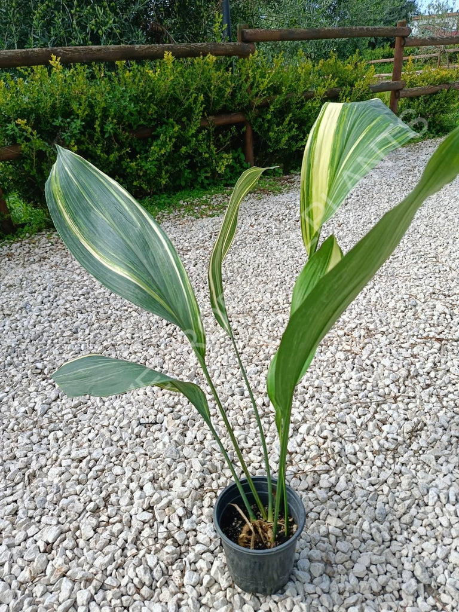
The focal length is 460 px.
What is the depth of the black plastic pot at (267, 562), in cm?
99.8
